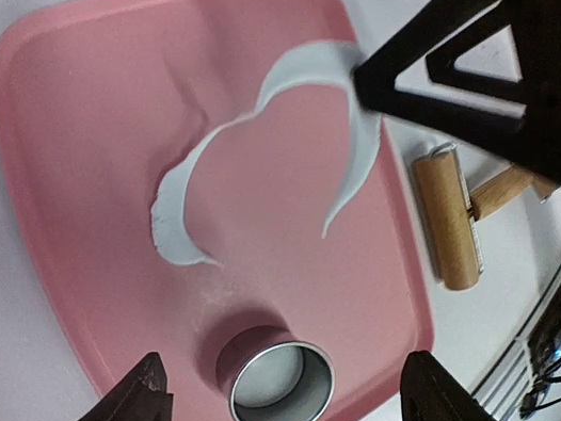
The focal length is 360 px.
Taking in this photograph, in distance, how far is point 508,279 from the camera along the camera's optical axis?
317mm

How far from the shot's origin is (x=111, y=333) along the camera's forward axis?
172 mm

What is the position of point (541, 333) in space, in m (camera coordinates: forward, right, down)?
(0.330, 0.299, 0.147)

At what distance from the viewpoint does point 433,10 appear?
8.3 centimetres

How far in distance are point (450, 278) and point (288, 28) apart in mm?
214

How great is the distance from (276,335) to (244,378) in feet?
0.122

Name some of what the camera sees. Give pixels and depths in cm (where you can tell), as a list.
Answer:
- pink tray (97, 132): 16.7 cm
- ragged dough scrap (310, 58)

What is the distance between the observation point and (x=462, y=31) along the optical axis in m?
0.141

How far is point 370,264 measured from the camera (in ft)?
0.780

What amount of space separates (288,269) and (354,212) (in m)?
0.057

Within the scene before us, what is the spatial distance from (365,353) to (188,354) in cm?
12.3

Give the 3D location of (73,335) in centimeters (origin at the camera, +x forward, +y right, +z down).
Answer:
(16.3, -10.9, 6.7)

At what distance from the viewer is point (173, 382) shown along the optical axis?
186mm

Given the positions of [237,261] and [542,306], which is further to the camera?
[542,306]

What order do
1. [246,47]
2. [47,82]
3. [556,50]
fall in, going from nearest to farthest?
[556,50]
[47,82]
[246,47]

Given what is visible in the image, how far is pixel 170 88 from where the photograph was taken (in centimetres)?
18.2

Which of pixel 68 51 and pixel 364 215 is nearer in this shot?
pixel 68 51

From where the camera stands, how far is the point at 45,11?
14.7 centimetres
